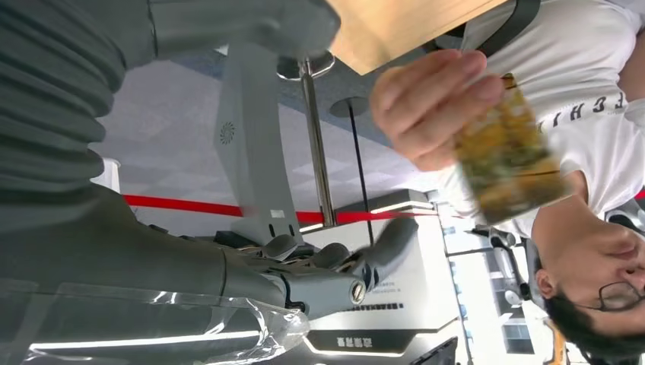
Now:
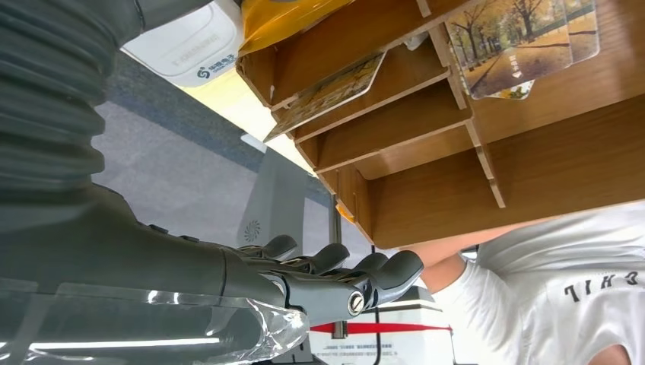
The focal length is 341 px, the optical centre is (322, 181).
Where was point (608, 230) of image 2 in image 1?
[578, 58]
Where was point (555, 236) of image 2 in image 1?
[525, 73]
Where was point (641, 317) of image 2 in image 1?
[604, 141]
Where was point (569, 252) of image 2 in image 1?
[539, 88]
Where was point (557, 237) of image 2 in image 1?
[528, 74]
